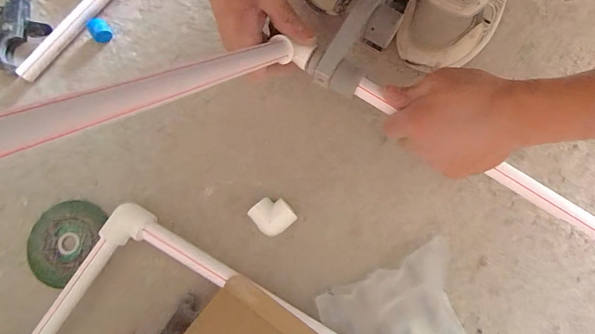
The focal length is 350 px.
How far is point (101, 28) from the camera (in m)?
0.432
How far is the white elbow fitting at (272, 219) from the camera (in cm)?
39.9
